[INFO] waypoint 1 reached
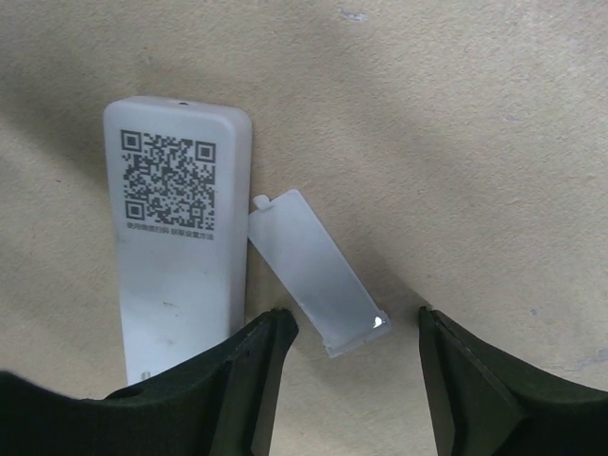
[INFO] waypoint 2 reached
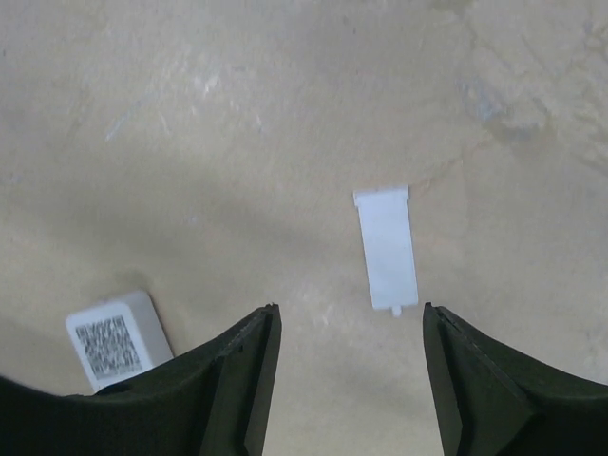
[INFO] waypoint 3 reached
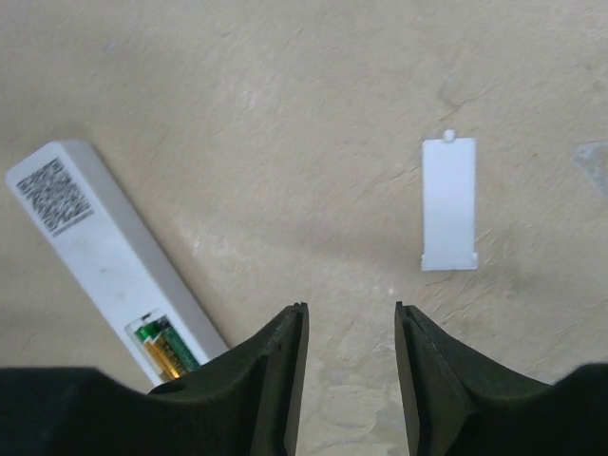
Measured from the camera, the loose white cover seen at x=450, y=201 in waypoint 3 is 0.19 m away.
